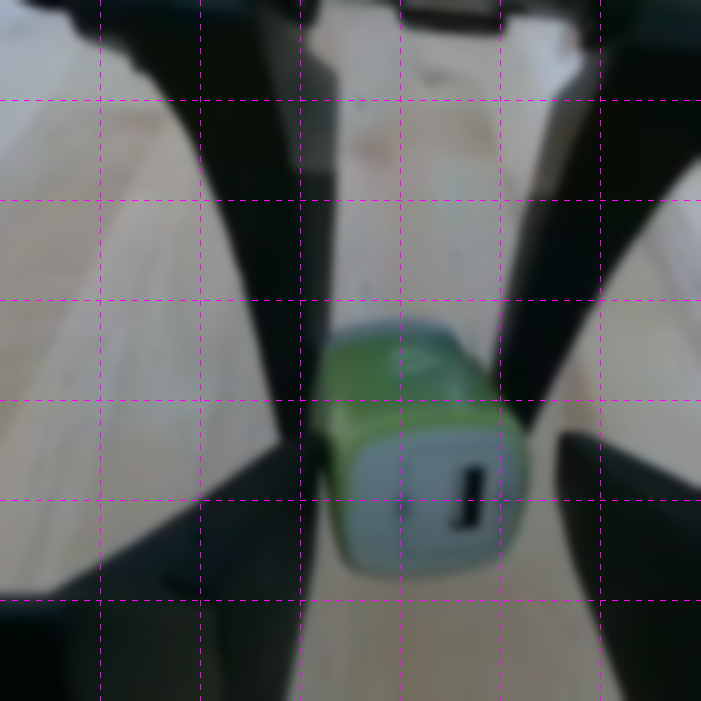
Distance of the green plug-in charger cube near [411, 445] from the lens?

About 8.6 cm.

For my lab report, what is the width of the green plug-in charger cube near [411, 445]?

The green plug-in charger cube near [411, 445]: about 2.7 cm.

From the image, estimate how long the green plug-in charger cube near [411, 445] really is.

I'd say 4.2 cm.

